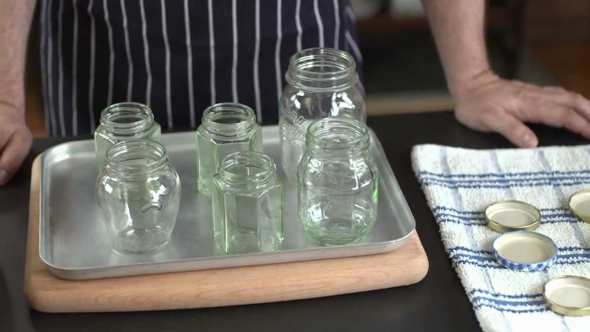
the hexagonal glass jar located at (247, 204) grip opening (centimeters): 7
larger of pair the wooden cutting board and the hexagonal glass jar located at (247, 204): wooden cutting board
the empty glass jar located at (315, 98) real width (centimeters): 11
